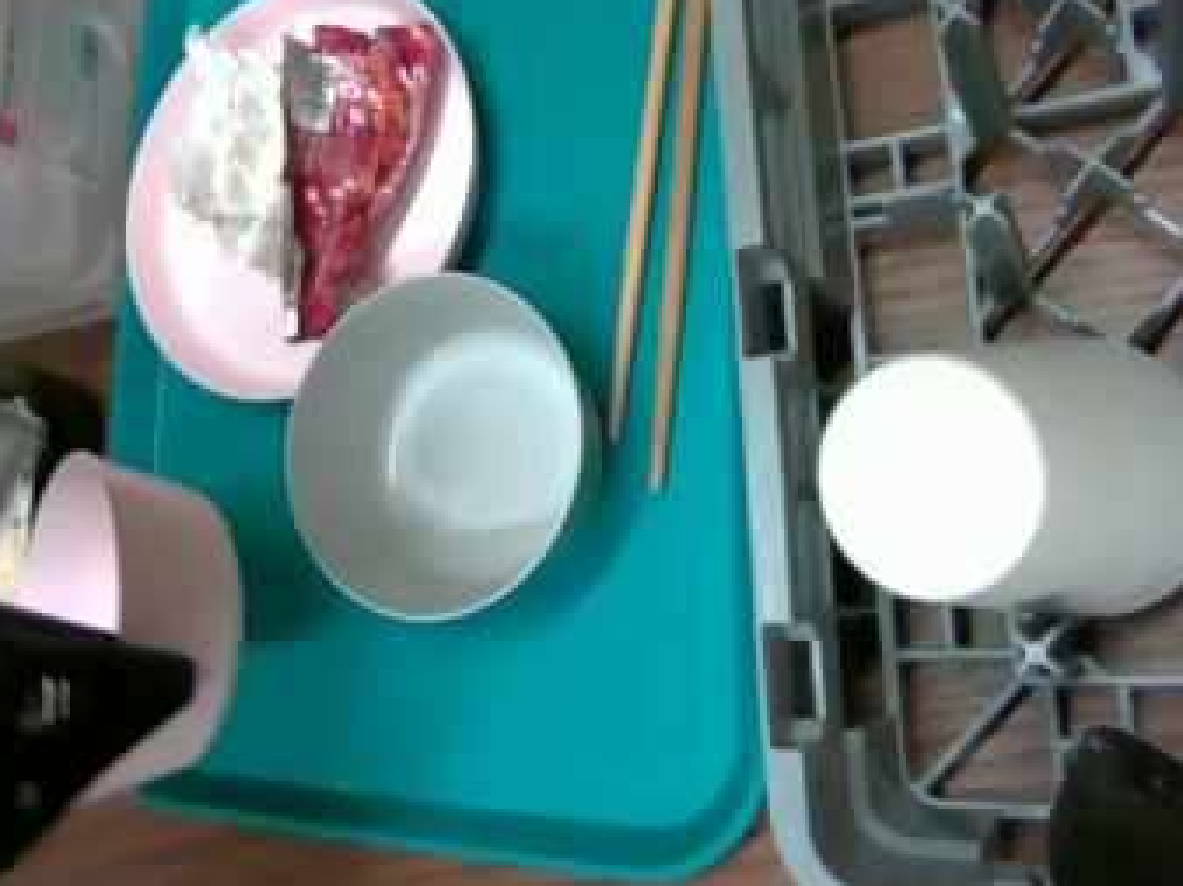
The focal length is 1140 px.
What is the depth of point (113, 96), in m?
0.54
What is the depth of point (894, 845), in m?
0.28
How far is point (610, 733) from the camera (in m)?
0.39
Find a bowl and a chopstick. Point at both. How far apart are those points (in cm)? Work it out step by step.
Bowl: at (442, 443), depth ≈ 43.7 cm
Chopstick: at (645, 148), depth ≈ 41.6 cm
Difference in the image plane ≈ 13.2 cm
Depth difference = 43.7 - 41.6 = 2.1 cm
Straight-line distance = √(difference in the image plane² + depth difference²) = √(13.2² + 2.1²) = 13.4 cm
